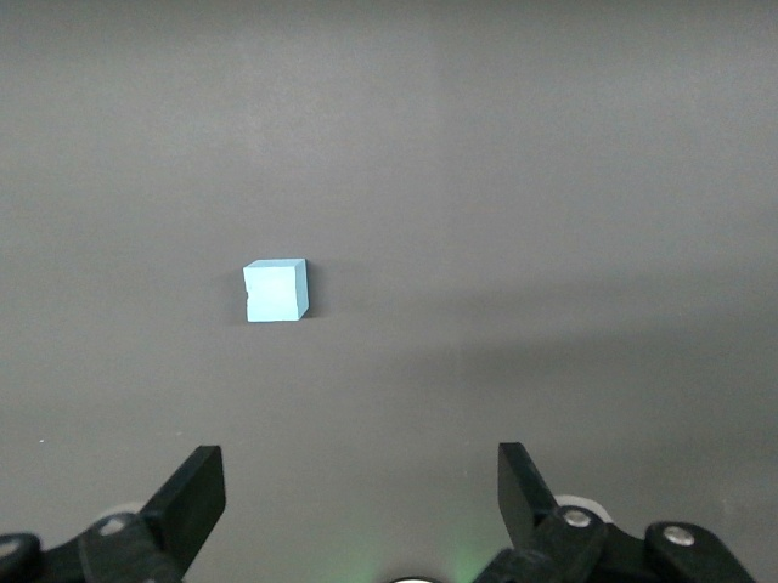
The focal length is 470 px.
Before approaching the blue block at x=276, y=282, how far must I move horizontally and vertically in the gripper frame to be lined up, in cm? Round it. Move 12 cm left and 5 cm up.
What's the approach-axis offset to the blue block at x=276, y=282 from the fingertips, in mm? Around 360 mm forward.
